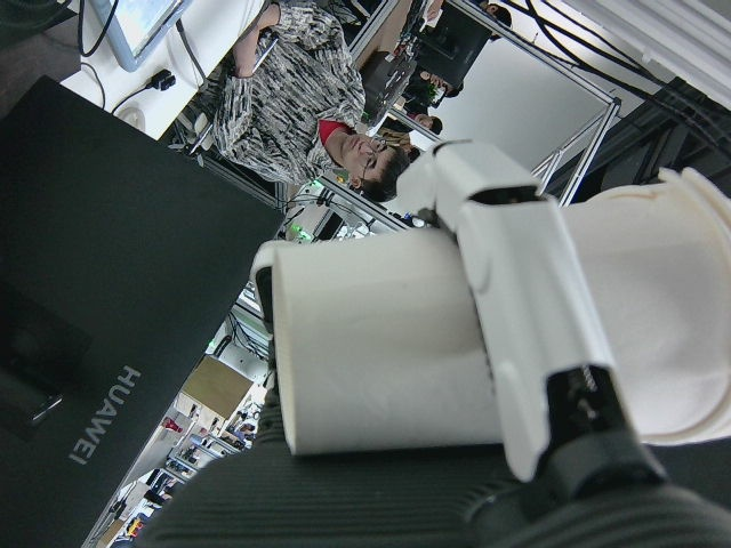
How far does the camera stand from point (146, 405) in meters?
0.529

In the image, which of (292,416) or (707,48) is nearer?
(292,416)

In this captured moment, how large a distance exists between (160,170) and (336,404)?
522 millimetres

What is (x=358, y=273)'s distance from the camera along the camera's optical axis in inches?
4.36

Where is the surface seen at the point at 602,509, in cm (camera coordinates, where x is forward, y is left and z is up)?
(6.9, -3.1, -3.0)

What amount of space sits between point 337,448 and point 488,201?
5.7 cm

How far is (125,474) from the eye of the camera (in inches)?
20.80

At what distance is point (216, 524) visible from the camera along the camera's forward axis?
0.284 ft

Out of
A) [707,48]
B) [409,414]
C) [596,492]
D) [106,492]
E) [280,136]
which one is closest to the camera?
[596,492]

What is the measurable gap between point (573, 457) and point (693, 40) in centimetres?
55.7

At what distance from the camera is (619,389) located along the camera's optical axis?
7.9 centimetres

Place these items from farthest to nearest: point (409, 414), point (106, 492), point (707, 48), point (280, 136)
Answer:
point (280, 136) > point (106, 492) > point (707, 48) > point (409, 414)

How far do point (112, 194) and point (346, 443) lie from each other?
0.532 metres

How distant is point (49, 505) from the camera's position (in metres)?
0.521

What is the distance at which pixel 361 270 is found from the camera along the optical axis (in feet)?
0.366

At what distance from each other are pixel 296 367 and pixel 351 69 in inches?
72.50

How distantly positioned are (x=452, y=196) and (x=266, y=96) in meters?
1.721

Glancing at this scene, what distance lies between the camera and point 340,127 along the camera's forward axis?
1.828 metres

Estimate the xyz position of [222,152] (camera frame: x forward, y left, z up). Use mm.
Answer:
(1654, 452, 392)

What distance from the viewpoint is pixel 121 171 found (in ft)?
1.831

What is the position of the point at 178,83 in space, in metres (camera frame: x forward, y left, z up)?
(1.045, 0.372, 0.384)

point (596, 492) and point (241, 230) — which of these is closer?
point (596, 492)

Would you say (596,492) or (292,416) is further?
(292,416)
